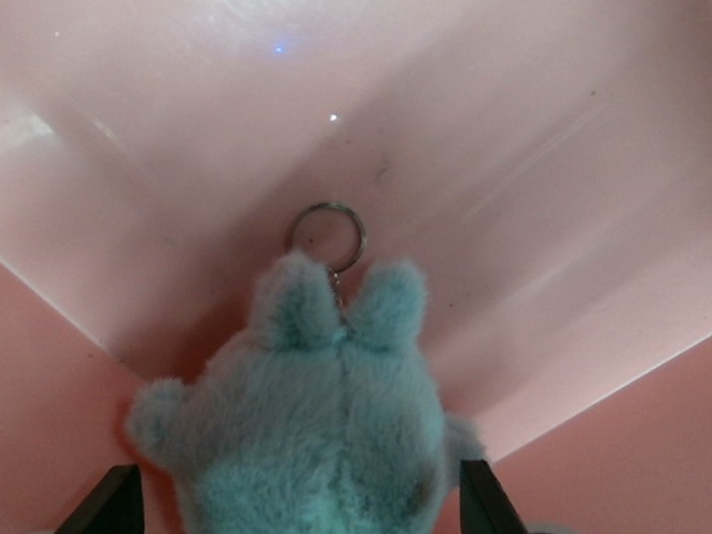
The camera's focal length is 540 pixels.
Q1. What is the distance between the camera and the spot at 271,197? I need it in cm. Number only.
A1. 16.7

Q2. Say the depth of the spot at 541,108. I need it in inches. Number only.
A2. 6.5

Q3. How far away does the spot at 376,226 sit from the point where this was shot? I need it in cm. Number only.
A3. 17.5

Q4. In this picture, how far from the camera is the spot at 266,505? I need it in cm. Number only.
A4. 13.0

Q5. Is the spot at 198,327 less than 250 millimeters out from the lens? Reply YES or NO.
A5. YES

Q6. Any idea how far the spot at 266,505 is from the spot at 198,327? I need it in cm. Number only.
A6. 7.3

